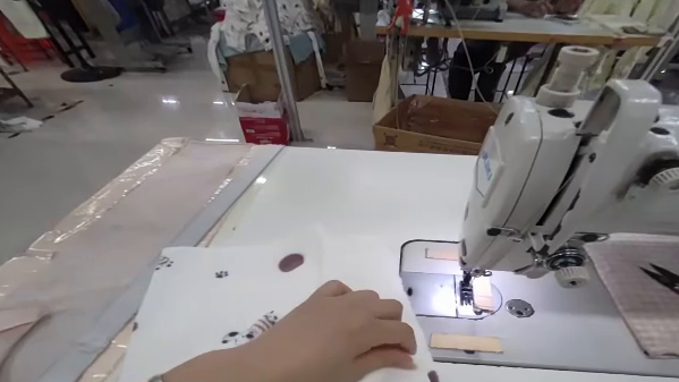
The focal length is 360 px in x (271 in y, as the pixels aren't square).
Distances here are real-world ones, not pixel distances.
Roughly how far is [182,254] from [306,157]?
0.894 feet

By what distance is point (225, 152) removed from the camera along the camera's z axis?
598 mm

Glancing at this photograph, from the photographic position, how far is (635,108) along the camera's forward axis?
0.13 metres

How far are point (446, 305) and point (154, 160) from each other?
501 mm

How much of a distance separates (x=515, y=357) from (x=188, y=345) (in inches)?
10.84

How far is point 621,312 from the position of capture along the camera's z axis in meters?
0.28

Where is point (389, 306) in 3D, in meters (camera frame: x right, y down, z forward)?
(0.036, 0.111, 0.243)

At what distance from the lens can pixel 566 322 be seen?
10.80 inches

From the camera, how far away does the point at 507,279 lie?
32.5 cm

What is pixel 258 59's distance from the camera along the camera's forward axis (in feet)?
8.41

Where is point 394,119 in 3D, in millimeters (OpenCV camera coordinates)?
(231, -360, 1573)

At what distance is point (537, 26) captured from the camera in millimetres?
1647

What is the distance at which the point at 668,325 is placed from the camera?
254mm

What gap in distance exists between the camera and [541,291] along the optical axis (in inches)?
12.18

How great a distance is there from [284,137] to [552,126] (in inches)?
77.79

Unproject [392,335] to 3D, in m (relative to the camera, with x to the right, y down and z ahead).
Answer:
(0.036, 0.130, 0.221)
